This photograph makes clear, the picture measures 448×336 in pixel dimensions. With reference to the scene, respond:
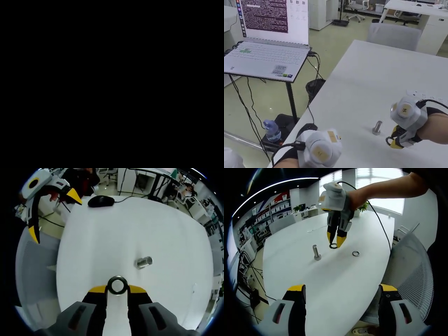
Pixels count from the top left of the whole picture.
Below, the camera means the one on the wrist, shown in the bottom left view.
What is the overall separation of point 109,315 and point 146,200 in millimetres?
488

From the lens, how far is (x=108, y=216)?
239 mm

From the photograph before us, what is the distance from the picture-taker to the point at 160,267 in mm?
194

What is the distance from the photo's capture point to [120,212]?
0.802 ft

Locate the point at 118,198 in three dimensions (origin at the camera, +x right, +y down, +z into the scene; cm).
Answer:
(1.7, -24.6, 26.7)

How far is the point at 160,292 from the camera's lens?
174 mm

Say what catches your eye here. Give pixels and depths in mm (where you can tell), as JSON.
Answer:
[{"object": "upright steel bolt", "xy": [143, 261], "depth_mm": 147}, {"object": "dark ring washer", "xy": [117, 285]}, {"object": "black mouse", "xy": [100, 201], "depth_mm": 233}]

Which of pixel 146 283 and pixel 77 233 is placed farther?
pixel 77 233

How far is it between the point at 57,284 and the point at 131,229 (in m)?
0.310

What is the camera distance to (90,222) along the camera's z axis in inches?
9.20

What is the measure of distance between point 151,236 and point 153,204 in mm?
196

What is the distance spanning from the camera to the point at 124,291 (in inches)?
4.76

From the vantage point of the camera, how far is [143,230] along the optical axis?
0.738ft

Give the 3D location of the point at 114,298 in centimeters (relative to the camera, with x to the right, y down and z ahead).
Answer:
(-0.1, 12.2, 17.5)

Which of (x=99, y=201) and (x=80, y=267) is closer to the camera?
(x=80, y=267)

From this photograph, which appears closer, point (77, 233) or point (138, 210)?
point (77, 233)

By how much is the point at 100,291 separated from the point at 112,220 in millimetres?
222

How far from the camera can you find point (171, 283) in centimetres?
18.0
